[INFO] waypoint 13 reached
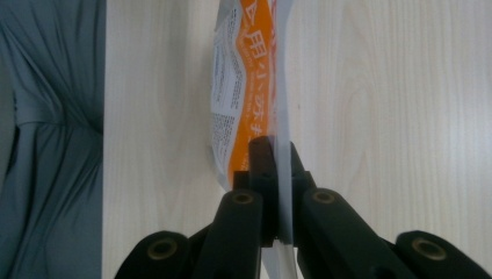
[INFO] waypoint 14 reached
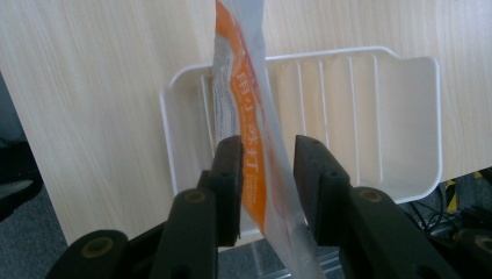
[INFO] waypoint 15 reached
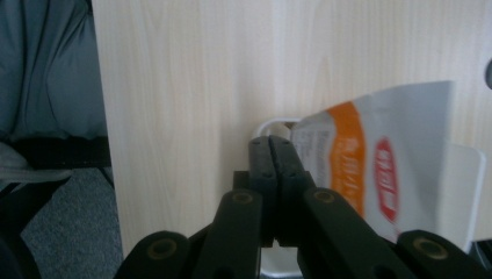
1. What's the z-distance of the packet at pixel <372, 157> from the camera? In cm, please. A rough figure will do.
16 cm
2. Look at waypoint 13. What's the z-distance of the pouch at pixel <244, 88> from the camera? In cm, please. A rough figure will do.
13 cm
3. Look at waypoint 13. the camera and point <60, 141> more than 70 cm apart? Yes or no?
no
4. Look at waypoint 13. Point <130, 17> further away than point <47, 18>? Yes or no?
no
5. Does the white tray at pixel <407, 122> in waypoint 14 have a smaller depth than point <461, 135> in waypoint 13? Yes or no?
yes
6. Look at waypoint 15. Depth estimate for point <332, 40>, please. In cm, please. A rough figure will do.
30 cm
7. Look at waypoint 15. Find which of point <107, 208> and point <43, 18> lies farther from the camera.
point <107, 208>
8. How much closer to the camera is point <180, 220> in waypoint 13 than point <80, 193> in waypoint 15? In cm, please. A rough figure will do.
60 cm
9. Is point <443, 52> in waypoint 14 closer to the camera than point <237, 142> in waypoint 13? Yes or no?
no
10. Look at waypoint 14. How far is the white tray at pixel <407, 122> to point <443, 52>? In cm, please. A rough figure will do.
15 cm
